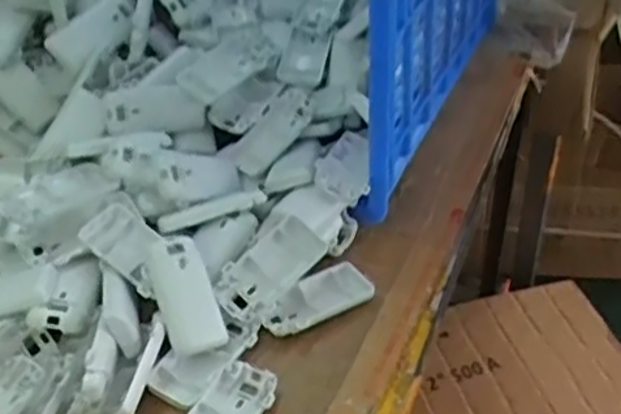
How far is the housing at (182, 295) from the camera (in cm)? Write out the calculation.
Edge pixels: (165, 237), (203, 351)
Real span ≈ 9.4 cm
Span in pixels = √((203 − 165)² + (351 − 237)²) = 120 px
Focal length ≈ 760 px
Depth = focal length × real span ÷ span in pixels = 760 × 9.4 ÷ 120 = 59.5 cm
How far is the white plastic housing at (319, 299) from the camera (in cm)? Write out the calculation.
Edge pixels: (262, 325), (367, 277)
Real span ≈ 9.5 cm
Span in pixels = √((367 − 262)² + (325 − 277)²) = 115 px
Depth = focal length × real span ÷ span in pixels = 760 × 9.5 ÷ 115 = 62.8 cm
